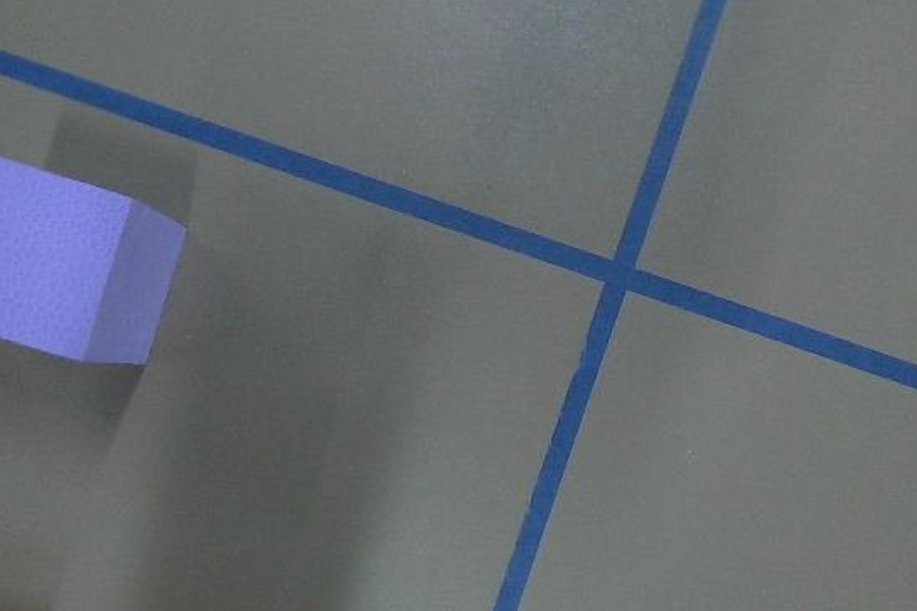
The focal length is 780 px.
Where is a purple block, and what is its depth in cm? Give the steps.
Position in the image: (49, 262)
Endpoints: (29, 345), (79, 182)
Apparent span = √((79 − 29)² + (345 − 182)²) = 170 px
True span ≈ 6.0 cm
Distance from the camera = focal length × true span ÷ apparent span = 780 × 6.0 ÷ 170 = 27.5 cm
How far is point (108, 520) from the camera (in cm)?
33.1
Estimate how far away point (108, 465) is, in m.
0.33
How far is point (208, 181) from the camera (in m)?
0.33
